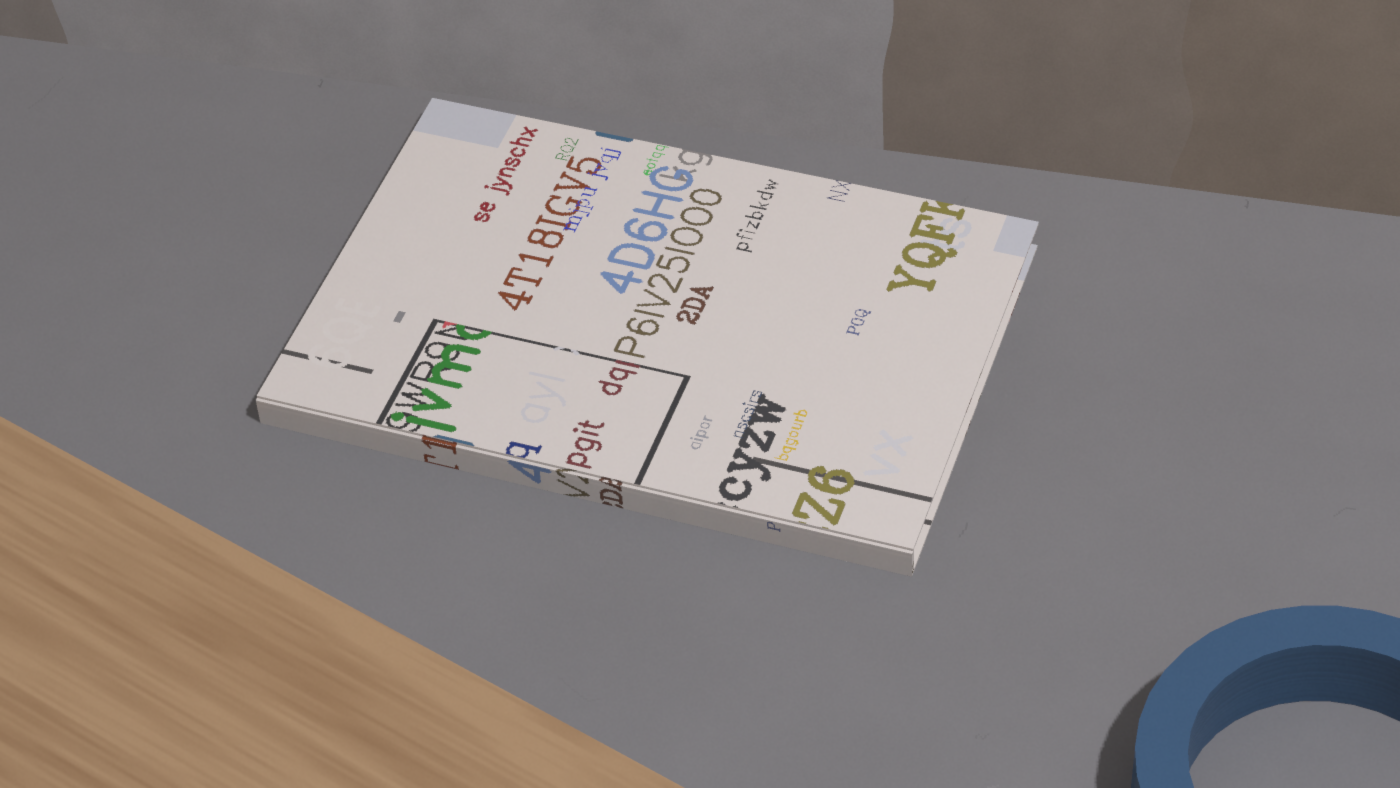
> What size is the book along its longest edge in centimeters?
20.0 cm.
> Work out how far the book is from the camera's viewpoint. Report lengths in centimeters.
92.6 cm.
